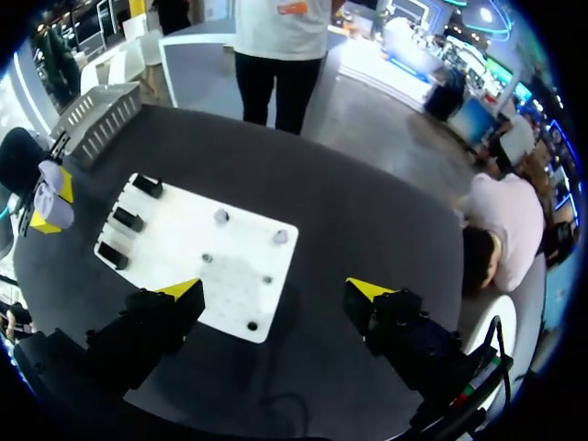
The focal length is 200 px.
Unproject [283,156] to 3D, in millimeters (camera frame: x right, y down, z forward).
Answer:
(1, -96, 313)

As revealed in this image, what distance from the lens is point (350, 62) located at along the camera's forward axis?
6.336ft

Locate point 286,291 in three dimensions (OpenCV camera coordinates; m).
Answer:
(0.004, 0.096, 0.229)

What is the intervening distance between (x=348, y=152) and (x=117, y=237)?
1399mm

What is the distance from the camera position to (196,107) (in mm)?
1349

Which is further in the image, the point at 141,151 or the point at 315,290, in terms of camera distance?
the point at 141,151

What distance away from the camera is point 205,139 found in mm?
314

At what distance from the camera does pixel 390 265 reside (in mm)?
253

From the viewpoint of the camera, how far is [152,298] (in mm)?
63

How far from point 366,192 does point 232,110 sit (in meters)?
1.395

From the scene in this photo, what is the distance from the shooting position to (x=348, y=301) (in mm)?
99

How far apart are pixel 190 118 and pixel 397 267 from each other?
1.530 ft

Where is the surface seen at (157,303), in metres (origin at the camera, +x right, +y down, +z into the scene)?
(-0.050, 0.036, 0.060)

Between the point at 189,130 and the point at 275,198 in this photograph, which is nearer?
the point at 275,198

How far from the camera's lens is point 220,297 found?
8.35 inches

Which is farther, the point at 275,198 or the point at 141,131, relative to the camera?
the point at 141,131

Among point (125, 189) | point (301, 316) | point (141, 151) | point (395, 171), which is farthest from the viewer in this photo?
point (395, 171)

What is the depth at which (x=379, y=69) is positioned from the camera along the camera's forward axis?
1957 mm

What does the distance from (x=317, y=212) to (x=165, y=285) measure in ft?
0.764

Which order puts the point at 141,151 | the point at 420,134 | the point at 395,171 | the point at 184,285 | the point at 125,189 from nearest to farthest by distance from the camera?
the point at 184,285 → the point at 125,189 → the point at 141,151 → the point at 395,171 → the point at 420,134

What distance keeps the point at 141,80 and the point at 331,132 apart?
195.5cm

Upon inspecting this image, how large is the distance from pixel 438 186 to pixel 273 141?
1712 millimetres

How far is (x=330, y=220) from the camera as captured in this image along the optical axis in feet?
0.898
